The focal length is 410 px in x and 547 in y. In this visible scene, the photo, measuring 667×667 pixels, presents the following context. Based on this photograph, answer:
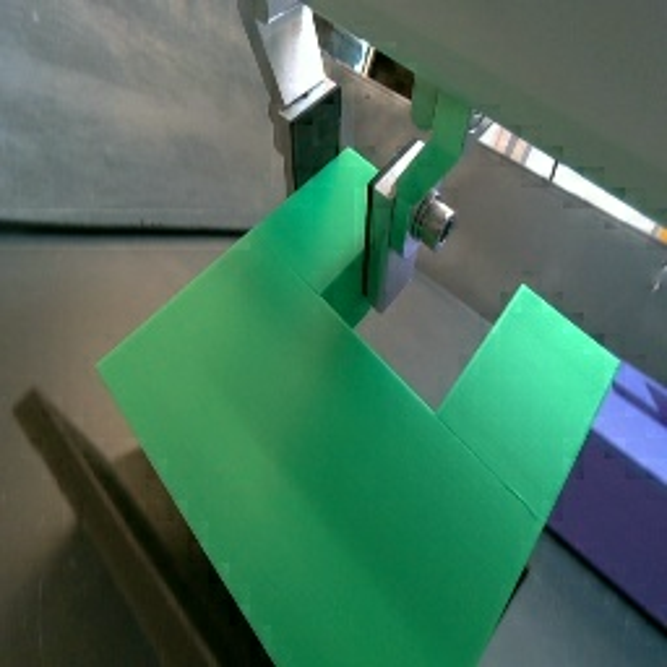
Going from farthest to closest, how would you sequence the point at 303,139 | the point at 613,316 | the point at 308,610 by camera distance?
1. the point at 613,316
2. the point at 303,139
3. the point at 308,610

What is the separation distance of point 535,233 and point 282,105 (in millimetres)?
458

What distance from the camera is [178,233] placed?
12.42 inches

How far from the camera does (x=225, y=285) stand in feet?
0.392

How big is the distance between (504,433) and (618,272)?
1.529 ft

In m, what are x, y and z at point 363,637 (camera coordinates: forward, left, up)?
(0.081, -0.008, -0.046)

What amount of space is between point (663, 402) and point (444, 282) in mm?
249

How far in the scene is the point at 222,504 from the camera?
0.093 meters

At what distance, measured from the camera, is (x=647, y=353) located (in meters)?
0.447

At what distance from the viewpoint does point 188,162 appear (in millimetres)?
330

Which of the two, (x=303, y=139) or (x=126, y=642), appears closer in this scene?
(x=126, y=642)

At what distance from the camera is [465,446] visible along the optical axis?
0.098 meters

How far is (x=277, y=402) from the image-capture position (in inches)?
4.06

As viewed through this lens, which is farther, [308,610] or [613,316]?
[613,316]

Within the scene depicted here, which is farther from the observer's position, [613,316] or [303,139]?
[613,316]

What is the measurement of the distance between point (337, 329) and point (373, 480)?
3.3 cm

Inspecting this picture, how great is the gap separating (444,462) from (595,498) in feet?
0.556

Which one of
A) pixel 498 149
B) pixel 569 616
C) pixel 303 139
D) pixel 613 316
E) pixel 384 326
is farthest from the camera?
pixel 498 149

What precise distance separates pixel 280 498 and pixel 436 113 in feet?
0.266

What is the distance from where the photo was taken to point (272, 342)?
111mm

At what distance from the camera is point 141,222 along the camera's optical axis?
0.932 ft

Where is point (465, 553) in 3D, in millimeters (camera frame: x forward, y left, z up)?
(88, -30, -36)

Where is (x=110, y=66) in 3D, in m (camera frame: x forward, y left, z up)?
(0.288, 0.154, 0.143)
